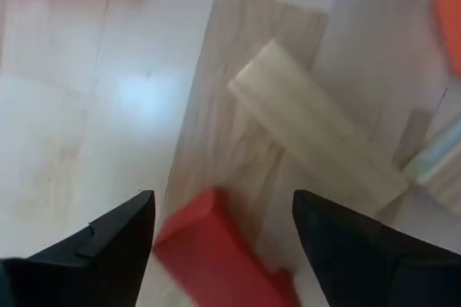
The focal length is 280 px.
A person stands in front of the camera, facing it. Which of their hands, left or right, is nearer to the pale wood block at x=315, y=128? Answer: Left.
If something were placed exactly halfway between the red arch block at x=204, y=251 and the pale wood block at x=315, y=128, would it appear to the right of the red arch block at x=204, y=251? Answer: Yes.
